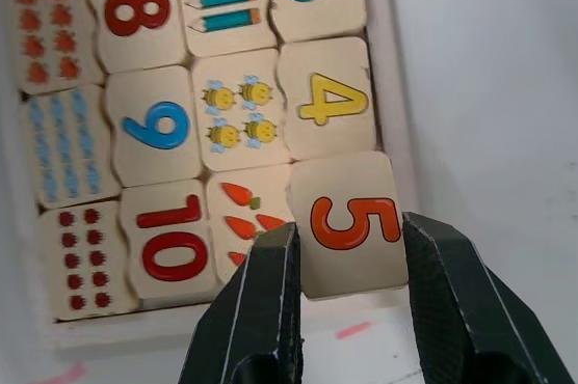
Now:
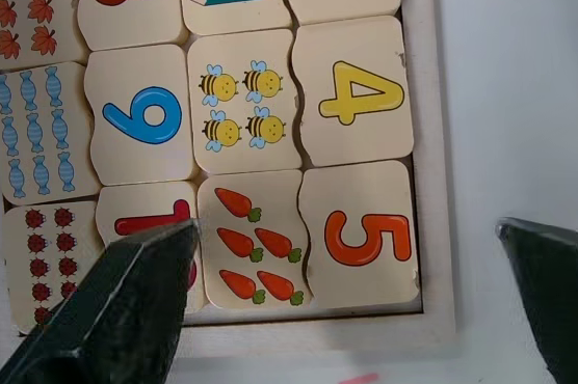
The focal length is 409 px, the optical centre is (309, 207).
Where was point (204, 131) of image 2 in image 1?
[209, 136]
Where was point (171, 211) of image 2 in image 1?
[184, 205]
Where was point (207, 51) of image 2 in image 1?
[207, 69]
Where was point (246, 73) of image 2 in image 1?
[242, 86]
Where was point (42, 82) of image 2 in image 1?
[68, 103]
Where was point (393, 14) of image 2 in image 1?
[359, 32]
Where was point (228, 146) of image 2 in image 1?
[229, 148]
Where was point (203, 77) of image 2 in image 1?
[205, 91]
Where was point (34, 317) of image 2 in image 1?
[70, 304]
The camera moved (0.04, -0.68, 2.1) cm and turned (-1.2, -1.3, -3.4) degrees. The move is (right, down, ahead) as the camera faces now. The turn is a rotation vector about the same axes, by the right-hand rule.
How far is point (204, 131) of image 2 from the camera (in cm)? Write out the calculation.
Match in image 1: (209, 136)
Lens distortion: small
Corrected for the turn = (209, 136) rotated by (1.2, 1.3, 3.4) degrees = (223, 122)
Shift in x = 223 − 204 = 19 px
Pixels from centre = 223 − 309 = -86 px
Depth = (focal length × move right − pixels from centre × move ahead) / shift = (409 × 0.04 − (-86) × 2.1) / 19 = (16.36 − (-180.6)) / 19 = 196.96 / 19 = 10.4 cm
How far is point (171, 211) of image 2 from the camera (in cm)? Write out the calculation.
Match in image 1: (184, 205)
Lens distortion: small
Corrected for the turn = (184, 205) rotated by (1.2, 1.3, 3.4) degrees = (195, 189)
Shift in x = 195 − 171 = 24 px
Pixels from centre = 195 − 309 = -114 px
Depth = (focal length × move right − pixels from centre × move ahead) / shift = (409 × 0.04 − (-114) × 2.1) / 24 = (16.36 − (-239.4)) / 24 = 255.76 / 24 = 10.7 cm
